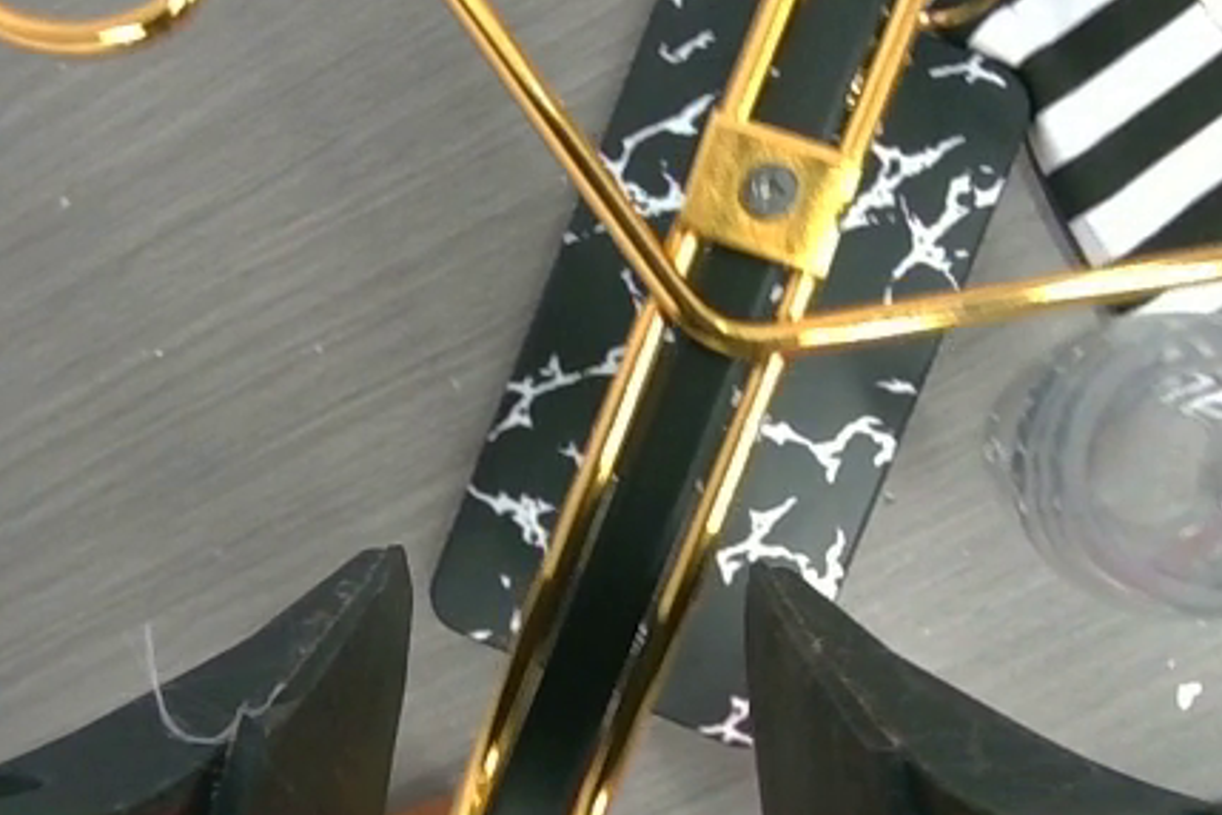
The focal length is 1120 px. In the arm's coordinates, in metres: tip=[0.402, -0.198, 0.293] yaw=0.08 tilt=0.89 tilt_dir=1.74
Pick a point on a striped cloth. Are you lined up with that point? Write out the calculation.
Striped cloth: pixel (1175, 141)
Spot straight below the gripper: (573, 574)
Offset right in the image ~ 0.182 m
Offset up in the image ~ 0.127 m
Image right, in the arm's axes = (cos(yaw), sin(yaw)) = (cos(0.08), sin(0.08)) = (0.997, 0.080)
Image up, in the arm's axes = (-sin(yaw), cos(yaw)) = (-0.080, 0.997)
Move = offset right * image right + offset up * image up = 0.182 * (0.997, 0.080) + 0.127 * (-0.080, 0.997) = (0.171, 0.141) m
Target = tip + move = (0.402, -0.198) + (0.171, 0.141) = (0.573, -0.057) m
Distance to move = sqrt(0.171**2 + 0.141**2) = 0.222 m
Lined up (within 0.02 m)? 0.222 >= 0.02, so no
